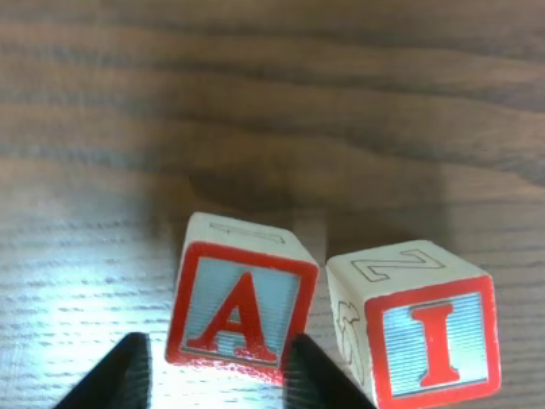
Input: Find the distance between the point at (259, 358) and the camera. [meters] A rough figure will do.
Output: About 0.10 m.
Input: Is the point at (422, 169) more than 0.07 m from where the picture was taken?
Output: Yes.
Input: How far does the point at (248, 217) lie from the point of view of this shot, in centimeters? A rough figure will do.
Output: About 12 cm.
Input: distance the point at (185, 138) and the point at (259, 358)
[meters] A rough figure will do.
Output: About 0.06 m.
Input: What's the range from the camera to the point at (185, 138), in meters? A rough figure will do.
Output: About 0.12 m.
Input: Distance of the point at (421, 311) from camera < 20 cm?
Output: Yes.
